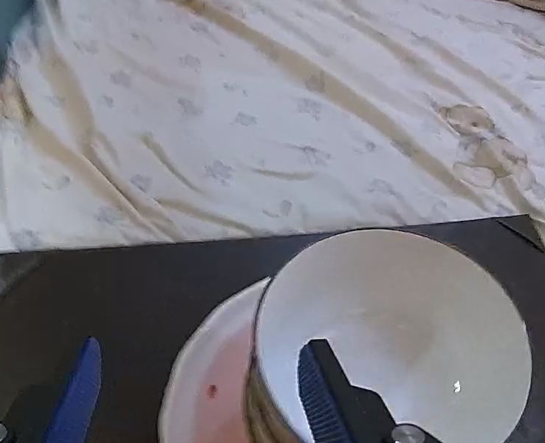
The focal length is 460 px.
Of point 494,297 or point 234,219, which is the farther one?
point 234,219

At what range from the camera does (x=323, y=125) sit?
17.93 inches

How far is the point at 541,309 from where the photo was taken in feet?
1.128

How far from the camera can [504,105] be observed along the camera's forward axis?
51.2cm

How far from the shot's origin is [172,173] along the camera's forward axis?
38.3 centimetres

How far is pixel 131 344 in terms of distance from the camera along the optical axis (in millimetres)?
279

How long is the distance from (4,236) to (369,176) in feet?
1.052

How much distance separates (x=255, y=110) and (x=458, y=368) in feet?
1.174

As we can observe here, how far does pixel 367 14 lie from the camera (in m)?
0.622

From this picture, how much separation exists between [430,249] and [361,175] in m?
0.230

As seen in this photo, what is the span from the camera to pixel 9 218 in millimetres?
323

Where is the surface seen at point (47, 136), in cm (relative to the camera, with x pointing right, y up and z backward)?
(-20.7, 8.2, -38.2)

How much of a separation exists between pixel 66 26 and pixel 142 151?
9.79 inches

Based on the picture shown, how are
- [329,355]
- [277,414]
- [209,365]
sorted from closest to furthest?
[329,355] < [277,414] < [209,365]

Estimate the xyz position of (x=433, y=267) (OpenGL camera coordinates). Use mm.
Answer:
(69, -19, -185)

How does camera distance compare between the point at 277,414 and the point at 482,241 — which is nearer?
the point at 277,414

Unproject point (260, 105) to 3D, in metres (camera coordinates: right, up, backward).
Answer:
(-0.011, 0.120, -0.463)

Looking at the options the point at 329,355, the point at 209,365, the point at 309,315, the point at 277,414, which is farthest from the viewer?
the point at 209,365

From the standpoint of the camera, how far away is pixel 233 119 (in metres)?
0.443

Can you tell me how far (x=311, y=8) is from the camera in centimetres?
62.2

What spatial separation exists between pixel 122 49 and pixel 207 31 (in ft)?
0.364

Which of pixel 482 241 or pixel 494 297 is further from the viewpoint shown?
pixel 482 241

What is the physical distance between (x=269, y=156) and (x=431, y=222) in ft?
0.522
